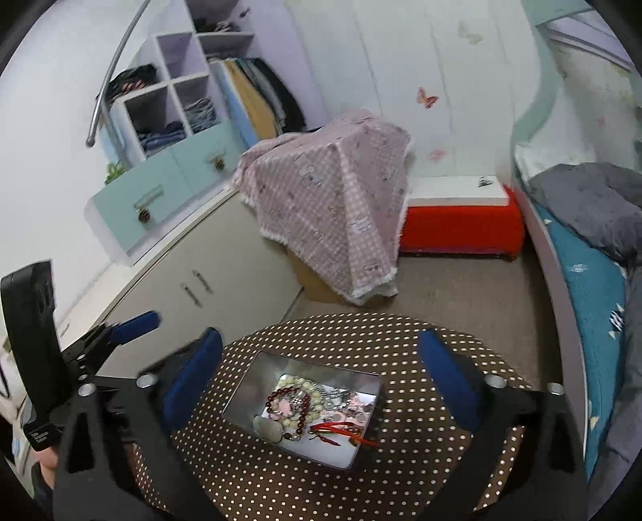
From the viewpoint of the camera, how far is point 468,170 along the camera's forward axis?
3.990ft

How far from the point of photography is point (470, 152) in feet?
3.736

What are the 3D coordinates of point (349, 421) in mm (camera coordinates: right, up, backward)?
(32, -170, -224)

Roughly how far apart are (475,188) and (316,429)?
1357mm

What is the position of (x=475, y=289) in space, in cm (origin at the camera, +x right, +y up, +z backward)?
(79.8, -14.0, -108.3)

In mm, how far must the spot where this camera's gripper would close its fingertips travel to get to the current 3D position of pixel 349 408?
168

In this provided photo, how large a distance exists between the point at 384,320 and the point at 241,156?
954 mm

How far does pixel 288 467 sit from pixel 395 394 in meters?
0.145

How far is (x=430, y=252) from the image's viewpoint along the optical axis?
132.5cm

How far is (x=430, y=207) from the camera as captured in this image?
117.0 centimetres

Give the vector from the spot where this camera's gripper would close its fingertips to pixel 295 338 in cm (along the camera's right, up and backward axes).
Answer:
(-3.5, -7.5, -21.8)

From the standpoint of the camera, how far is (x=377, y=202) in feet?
3.241

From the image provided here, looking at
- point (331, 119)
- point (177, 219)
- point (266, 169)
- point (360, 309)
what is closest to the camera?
point (177, 219)

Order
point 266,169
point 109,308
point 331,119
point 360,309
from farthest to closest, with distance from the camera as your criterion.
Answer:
1. point 331,119
2. point 360,309
3. point 266,169
4. point 109,308

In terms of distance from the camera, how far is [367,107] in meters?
1.224

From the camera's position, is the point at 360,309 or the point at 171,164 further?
the point at 360,309

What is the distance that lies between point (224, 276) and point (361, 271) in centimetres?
53.1

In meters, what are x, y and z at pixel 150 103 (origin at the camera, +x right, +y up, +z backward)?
(-0.730, 0.685, -0.715)

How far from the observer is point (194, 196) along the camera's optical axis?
35.06 inches

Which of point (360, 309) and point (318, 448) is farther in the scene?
point (360, 309)

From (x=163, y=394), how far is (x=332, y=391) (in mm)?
237

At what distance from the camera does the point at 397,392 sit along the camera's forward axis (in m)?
0.239

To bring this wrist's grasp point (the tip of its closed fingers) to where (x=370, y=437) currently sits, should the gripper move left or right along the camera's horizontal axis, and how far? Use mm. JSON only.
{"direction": "right", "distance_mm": 52}

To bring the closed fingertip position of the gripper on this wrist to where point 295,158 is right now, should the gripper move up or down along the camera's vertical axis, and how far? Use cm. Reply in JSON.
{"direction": "up", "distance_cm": 41.6}

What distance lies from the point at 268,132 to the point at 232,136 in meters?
0.185

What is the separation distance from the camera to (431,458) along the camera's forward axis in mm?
166

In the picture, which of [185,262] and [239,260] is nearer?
[185,262]
